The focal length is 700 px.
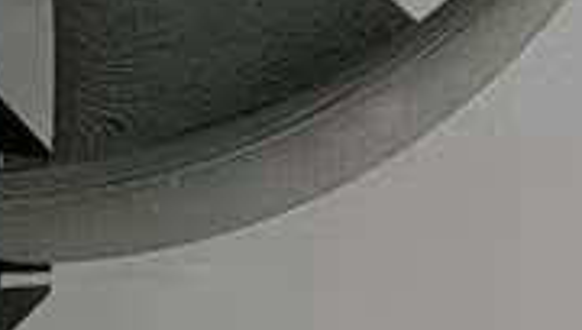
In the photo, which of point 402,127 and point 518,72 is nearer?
point 402,127

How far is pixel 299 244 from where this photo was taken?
27.4 cm

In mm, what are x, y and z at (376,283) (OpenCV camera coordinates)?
(33, 46, 268)

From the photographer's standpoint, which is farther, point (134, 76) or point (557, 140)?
point (557, 140)

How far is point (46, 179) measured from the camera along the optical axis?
0.375 ft

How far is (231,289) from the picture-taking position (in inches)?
10.77

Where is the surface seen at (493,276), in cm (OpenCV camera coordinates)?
(7.8, 4.3, 26.3)

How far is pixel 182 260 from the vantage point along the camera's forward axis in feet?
0.911

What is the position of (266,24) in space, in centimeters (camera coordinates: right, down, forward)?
(-0.5, -2.7, 14.0)

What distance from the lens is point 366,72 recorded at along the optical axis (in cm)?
11.5

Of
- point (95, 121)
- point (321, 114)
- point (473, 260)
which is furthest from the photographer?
point (473, 260)

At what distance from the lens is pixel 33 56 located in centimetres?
29.8

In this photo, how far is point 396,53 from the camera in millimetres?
116

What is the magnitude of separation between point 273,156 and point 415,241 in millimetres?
165

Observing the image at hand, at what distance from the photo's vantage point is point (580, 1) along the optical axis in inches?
10.87

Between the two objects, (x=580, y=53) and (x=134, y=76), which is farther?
(x=580, y=53)

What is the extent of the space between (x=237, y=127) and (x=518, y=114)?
18.5 centimetres

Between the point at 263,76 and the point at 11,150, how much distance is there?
5.1cm

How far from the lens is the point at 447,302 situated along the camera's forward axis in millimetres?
263

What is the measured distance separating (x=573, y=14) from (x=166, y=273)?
0.191 m

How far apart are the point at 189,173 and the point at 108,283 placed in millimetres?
181

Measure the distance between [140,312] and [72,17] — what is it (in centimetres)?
15.7

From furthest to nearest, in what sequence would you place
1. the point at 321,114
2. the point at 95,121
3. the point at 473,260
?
the point at 473,260 > the point at 95,121 > the point at 321,114
